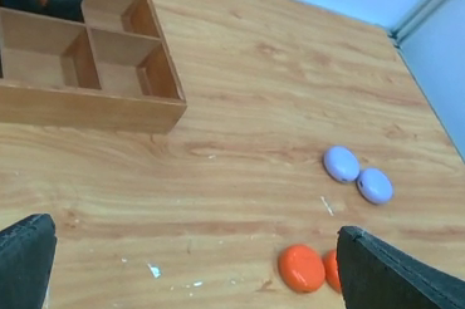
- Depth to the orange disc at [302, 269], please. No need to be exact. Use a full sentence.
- The orange disc at [302, 269] lies at roughly 47 cm from the camera.
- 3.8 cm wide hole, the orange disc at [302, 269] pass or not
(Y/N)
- N.
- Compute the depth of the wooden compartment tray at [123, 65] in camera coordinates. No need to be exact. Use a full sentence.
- In this image, the depth of the wooden compartment tray at [123, 65] is roughly 54 cm.
